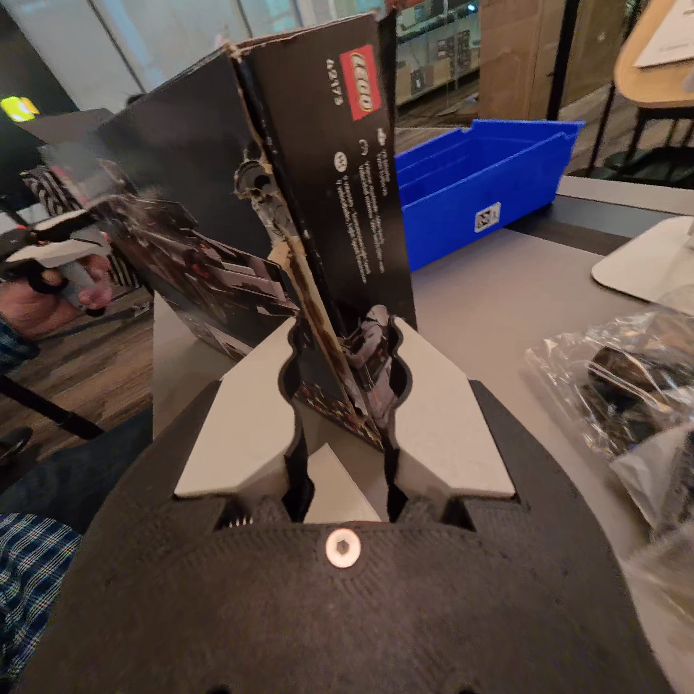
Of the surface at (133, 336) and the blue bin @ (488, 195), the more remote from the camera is the surface at (133, 336).
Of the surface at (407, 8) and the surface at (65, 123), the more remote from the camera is the surface at (407, 8).
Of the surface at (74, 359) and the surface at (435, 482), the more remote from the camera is the surface at (74, 359).
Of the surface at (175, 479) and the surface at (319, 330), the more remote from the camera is the surface at (319, 330).
